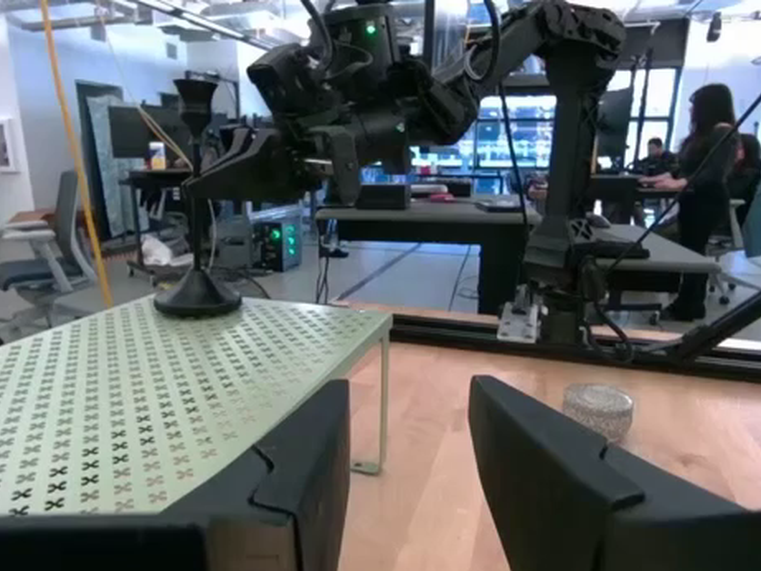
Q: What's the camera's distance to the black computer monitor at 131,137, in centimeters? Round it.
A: 434 cm
